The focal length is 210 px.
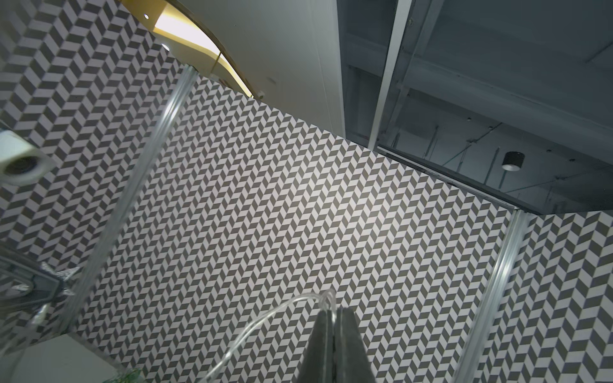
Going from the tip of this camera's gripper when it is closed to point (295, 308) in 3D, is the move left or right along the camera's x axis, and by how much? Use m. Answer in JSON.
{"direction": "left", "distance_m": 0.070}

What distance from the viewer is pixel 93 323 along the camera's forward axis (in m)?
0.69

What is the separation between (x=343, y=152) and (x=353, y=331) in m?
0.65

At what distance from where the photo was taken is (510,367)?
47.8 cm

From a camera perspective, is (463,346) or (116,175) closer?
(463,346)

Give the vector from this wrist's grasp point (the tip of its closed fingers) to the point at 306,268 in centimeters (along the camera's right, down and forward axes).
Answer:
(-3.8, 15.0, 56.0)

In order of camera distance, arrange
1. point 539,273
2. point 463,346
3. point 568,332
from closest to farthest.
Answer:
point 568,332 < point 539,273 < point 463,346

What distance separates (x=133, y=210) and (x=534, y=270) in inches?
47.04

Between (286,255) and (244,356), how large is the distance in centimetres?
61.5

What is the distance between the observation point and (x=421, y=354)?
23.37 inches

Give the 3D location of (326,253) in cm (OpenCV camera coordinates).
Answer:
(2.4, 15.8, 65.7)

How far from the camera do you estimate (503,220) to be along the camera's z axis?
0.63 meters

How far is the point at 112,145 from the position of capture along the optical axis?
0.65m

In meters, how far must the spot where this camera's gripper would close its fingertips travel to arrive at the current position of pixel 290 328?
0.63

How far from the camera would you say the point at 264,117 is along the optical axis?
738 millimetres

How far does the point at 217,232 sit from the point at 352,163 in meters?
0.49

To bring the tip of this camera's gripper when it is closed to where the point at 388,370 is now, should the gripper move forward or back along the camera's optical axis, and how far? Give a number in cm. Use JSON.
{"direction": "back", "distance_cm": 3.5}

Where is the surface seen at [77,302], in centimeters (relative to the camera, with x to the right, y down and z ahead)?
(-78.6, 31.4, 69.5)

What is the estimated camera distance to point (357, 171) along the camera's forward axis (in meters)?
0.69

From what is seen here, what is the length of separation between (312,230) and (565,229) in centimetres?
61.5

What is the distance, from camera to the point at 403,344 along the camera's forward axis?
1.971 feet

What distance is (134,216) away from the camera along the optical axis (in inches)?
28.80

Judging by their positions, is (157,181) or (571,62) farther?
(571,62)

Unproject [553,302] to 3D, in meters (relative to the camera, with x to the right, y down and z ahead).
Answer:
(0.496, 0.206, 0.451)

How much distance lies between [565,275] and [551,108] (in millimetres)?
2374

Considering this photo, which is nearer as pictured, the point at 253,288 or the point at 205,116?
the point at 253,288

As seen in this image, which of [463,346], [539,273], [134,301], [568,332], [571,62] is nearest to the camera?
[568,332]
